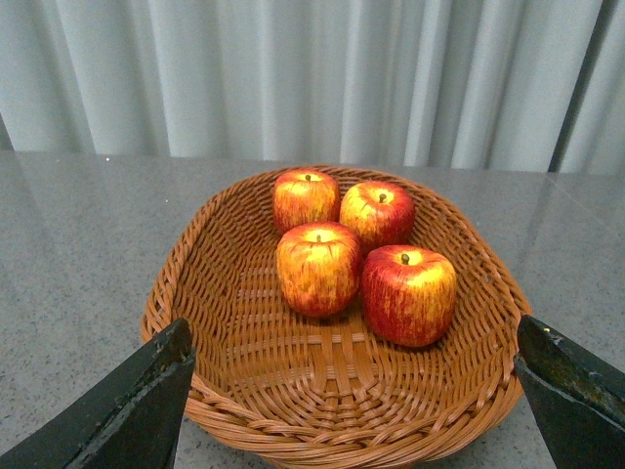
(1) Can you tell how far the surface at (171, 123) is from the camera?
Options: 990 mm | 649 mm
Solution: 649 mm
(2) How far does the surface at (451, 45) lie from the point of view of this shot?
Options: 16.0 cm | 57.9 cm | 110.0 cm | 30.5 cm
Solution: 57.9 cm
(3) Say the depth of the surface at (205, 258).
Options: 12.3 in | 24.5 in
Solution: 12.3 in
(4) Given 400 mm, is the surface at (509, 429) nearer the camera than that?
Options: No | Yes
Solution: Yes
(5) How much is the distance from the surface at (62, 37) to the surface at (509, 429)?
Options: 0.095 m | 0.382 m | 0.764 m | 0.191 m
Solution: 0.764 m
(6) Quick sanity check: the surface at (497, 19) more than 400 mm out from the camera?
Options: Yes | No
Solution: Yes
